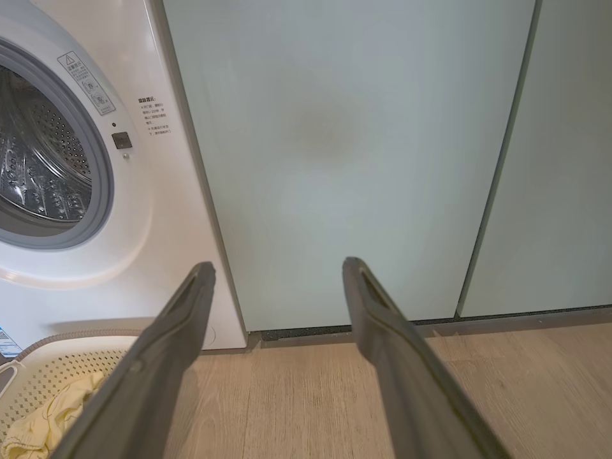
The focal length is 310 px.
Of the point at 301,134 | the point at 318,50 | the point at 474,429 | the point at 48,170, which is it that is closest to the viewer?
the point at 474,429

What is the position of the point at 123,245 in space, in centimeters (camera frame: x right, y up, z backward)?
(-31.5, -2.9, -51.9)

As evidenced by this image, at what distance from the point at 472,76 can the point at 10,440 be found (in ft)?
2.912

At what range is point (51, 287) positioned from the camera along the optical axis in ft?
1.807

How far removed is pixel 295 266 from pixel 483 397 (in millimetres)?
426

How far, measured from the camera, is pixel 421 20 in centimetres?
36.4

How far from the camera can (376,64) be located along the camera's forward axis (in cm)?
38.5

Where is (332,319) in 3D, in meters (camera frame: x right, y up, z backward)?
(0.052, -0.179, -0.631)

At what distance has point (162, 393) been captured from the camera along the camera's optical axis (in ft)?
0.222

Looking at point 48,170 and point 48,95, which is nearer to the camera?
point 48,95

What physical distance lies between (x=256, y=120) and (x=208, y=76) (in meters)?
0.078

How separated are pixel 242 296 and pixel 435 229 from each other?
1.165ft

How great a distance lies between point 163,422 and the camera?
0.066 meters

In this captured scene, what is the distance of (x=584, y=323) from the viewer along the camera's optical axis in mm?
717

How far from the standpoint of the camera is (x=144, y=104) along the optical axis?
38.2cm

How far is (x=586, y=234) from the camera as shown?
55.0cm

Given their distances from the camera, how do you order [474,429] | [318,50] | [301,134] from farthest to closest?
[301,134] > [318,50] > [474,429]

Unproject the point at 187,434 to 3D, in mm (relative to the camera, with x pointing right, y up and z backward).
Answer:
(-215, -373, -548)

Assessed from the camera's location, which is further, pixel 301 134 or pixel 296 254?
pixel 296 254

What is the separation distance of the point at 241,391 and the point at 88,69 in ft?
1.961

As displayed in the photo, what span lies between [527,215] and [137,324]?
731 millimetres

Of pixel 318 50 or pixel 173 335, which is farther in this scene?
pixel 318 50

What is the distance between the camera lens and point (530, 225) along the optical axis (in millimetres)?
532
